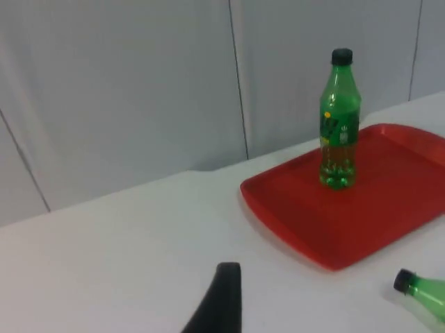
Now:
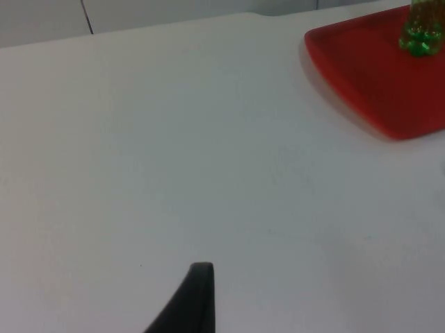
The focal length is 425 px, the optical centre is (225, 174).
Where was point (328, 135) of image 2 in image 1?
[275, 277]
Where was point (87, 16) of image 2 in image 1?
[43, 200]
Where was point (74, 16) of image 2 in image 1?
[30, 201]
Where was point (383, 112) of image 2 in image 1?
[319, 247]
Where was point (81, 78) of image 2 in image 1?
[40, 259]
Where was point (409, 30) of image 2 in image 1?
[326, 168]
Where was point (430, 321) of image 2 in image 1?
out of view
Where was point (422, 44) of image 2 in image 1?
[341, 178]
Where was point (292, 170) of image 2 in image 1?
[248, 319]
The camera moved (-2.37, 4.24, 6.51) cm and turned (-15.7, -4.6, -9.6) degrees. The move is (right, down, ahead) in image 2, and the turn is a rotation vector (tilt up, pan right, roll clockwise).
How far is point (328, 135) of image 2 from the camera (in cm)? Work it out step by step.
Same point in image 1: (275, 277)
Lens distortion: small
Without the rotation = (275, 277) rotated by (15.7, 4.6, 9.6) degrees = (300, 169)
Disparity in y = 169 − 135 = 34 px
Pixels from centre = 169 − 174 = -5 px
Depth = (focal length × move down − pixels from centre × move ahead) ÷ disparity = (425 × 4.24 − (-5) × 6.51) ÷ 34 = (1802 − (-32.55)) ÷ 34 = 1834.55 ÷ 34 = 54.0 cm
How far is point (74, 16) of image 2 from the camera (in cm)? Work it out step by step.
Same point in image 1: (30, 201)
Lens distortion: small
Without the rotation = (30, 201) rotated by (15.7, 4.6, 9.6) degrees = (73, 54)
Disparity in y = 54 − 16 = 38 px
Pixels from centre = 54 − 174 = -120 px
Depth = (focal length × move down − pixels from centre × move ahead) ÷ disparity = (425 × 4.24 − (-120) × 6.51) ÷ 38 = (1802 − (-781.2)) ÷ 38 = 2583.2 ÷ 38 = 68.0 cm
